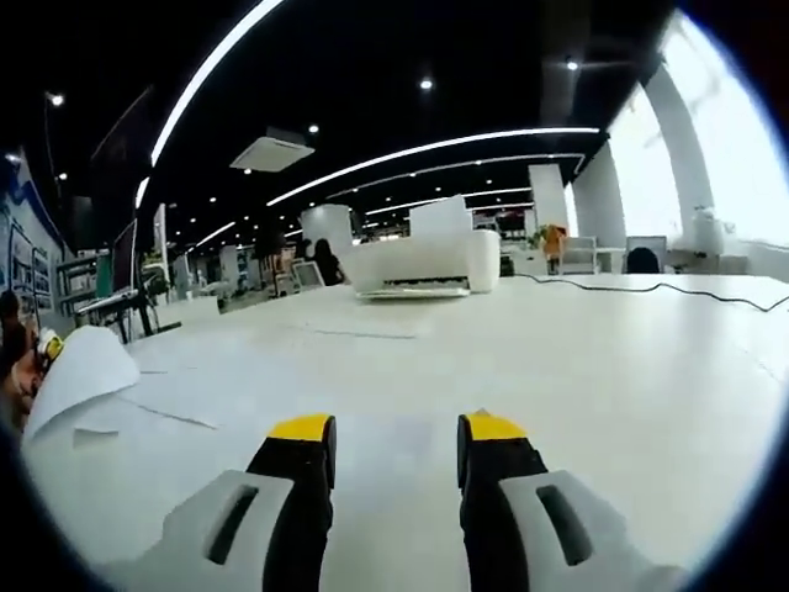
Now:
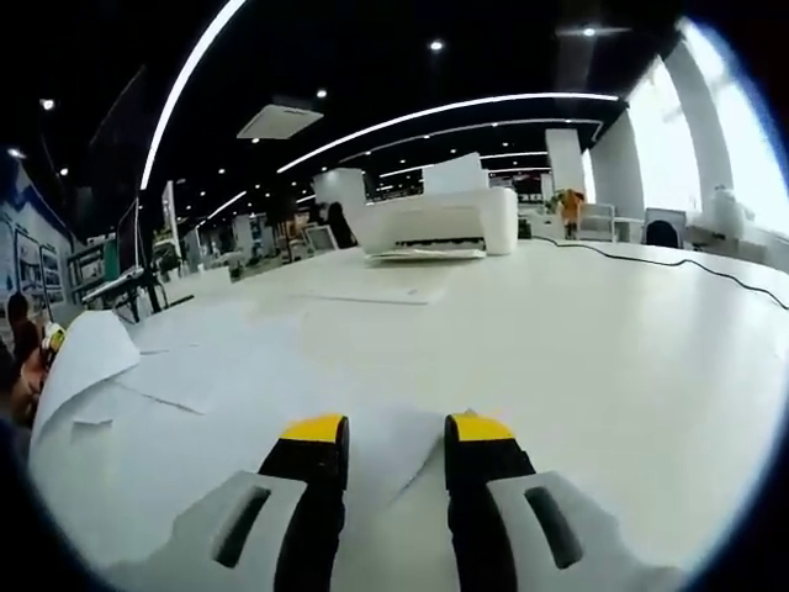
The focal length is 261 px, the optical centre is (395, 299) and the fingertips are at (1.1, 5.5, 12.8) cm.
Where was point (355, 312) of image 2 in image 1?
[347, 344]
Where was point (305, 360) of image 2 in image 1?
[302, 384]
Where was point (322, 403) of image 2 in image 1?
[314, 411]
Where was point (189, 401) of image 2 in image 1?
[194, 416]
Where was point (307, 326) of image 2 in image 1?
[301, 354]
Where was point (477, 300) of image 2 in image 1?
[460, 333]
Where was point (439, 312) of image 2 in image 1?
[428, 344]
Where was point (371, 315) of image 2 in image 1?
[363, 347]
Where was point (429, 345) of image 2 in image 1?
[417, 372]
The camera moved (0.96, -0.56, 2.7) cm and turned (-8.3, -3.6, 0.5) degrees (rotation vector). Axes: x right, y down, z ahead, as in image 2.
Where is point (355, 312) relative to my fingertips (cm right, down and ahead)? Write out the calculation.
Match in image 1: (347, 344)
Lens distortion: too large to triangulate
Depth by eye ≈ 31.6 cm
Right of the camera = (x - centre x) * depth / focal length = (355 - 395) * 31.6 / 261 = -4.8 cm
Down from the camera = (y - centre y) * depth / focal length = (312 - 299) * 31.6 / 261 = 1.6 cm
Offset = (right, down, depth) - fingertips = (-4.8, 1.6, 31.6) - (1.1, 5.5, 12.8) = (-5.9, -3.9, 18.8) cm
Between the fingers? no
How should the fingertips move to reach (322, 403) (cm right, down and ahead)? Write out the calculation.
Match in image 1: (314, 411)
Lens distortion: too large to triangulate
Depth by eye ≈ 15.4 cm
Right of the camera ≈ -4.7 cm
Down from the camera ≈ 6.7 cm
Offset = (right, down, depth) - fingertips = (-4.7, 6.7, 15.4) - (1.1, 5.5, 12.8) = (-5.8, 1.2, 2.6) cm
Between the fingers? no
